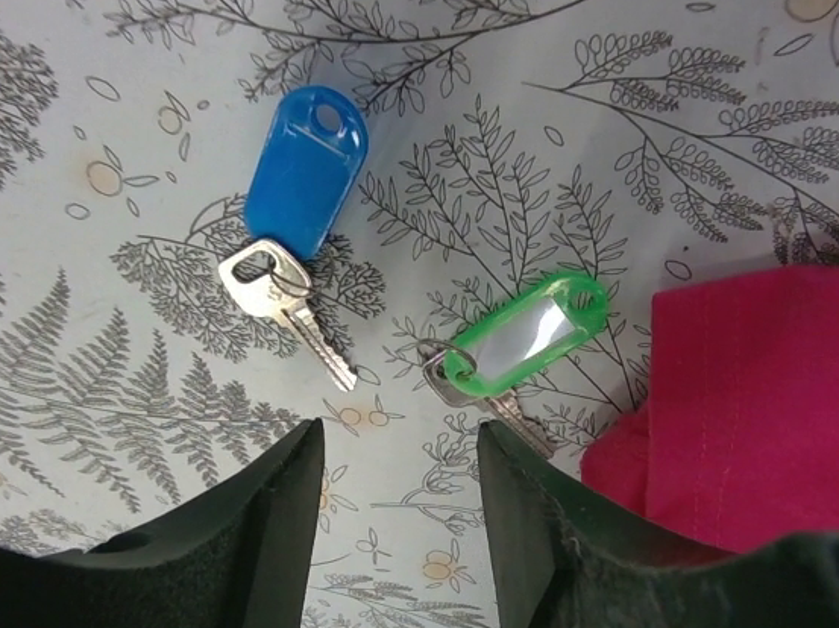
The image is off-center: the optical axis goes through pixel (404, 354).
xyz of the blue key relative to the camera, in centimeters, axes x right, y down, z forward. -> (-2.0, -4.7, 13.4)
